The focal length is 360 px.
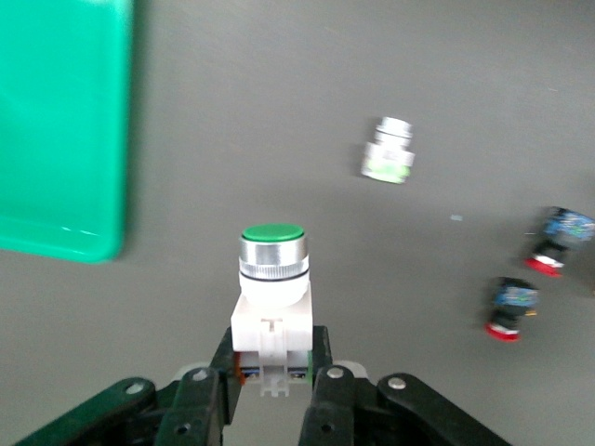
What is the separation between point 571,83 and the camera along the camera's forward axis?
1.226ft

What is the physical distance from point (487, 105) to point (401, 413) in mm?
376

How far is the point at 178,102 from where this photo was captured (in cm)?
37.6

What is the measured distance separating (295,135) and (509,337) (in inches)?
14.33

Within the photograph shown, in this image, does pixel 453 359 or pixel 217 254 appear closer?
pixel 217 254

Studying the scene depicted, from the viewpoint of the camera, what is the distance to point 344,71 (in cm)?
36.8

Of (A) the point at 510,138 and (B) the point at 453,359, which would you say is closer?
(A) the point at 510,138

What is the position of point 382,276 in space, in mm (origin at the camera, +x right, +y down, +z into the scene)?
(103, 62, 452)

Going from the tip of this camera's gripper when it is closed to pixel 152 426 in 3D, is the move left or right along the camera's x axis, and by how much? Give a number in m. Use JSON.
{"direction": "left", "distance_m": 0.033}

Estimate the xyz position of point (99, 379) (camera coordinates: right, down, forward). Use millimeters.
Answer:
(-285, 216, 506)

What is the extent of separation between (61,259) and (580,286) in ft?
2.151

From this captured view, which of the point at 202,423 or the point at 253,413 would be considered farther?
the point at 253,413

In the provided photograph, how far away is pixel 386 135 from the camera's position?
371mm

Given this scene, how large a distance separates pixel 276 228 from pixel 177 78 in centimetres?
29.0

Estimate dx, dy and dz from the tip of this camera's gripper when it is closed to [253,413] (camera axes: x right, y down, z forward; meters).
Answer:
(-0.060, 0.217, 0.370)

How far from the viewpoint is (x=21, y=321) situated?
0.470 meters

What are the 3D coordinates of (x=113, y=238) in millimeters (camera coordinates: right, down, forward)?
(-208, 13, 400)

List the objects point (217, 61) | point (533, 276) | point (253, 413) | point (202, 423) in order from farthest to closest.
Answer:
point (253, 413) > point (533, 276) > point (217, 61) > point (202, 423)

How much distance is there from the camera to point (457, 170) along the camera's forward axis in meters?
0.406

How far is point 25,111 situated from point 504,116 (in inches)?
20.06

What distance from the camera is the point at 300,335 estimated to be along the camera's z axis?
13.9 centimetres

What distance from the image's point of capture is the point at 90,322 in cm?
47.2

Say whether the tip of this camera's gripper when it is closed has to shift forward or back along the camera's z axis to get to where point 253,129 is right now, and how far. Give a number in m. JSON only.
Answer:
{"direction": "forward", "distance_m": 0.223}

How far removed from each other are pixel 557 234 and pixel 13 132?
2.007 ft

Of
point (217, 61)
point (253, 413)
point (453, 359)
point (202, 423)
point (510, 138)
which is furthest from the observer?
point (253, 413)

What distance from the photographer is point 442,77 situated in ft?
1.217

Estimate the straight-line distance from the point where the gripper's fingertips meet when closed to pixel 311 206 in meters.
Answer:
0.270
